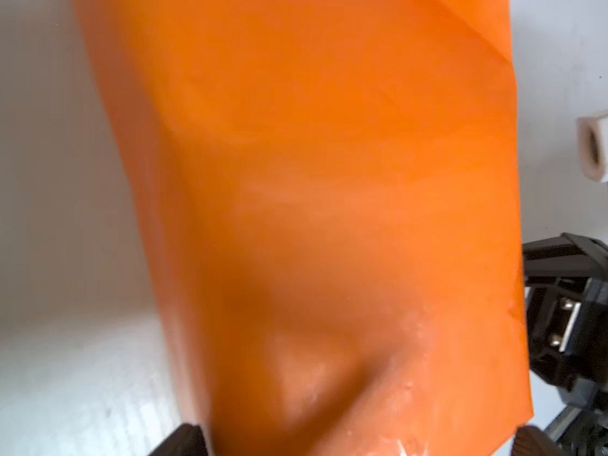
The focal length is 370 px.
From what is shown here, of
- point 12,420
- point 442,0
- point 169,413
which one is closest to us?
point 442,0

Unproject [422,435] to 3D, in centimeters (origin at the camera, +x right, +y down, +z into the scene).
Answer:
(3.9, 6.2, 11.1)

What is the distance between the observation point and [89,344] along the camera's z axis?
145mm

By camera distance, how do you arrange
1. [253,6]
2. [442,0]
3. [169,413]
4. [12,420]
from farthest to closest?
[169,413]
[12,420]
[442,0]
[253,6]

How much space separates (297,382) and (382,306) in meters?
0.031

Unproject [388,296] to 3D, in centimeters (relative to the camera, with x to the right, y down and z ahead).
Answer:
(2.6, 1.9, 10.4)

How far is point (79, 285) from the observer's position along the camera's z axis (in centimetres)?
14.4

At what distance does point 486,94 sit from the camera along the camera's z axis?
0.117 meters

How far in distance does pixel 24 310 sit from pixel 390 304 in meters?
0.122

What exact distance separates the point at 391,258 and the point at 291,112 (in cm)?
4.7

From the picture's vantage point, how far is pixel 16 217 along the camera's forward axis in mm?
136

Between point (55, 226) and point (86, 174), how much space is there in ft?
0.064

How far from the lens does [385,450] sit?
0.345 feet

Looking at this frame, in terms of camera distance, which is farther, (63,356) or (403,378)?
(63,356)

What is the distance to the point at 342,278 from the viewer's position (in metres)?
0.099

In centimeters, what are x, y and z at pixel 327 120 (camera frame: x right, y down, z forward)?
(0.7, -2.6, 9.7)

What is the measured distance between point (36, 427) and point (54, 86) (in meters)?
0.109

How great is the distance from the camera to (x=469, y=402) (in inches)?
4.68

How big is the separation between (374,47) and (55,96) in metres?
0.109

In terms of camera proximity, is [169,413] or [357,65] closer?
[357,65]

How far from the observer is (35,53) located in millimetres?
136

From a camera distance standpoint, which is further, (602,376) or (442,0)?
(602,376)

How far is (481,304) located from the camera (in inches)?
4.72
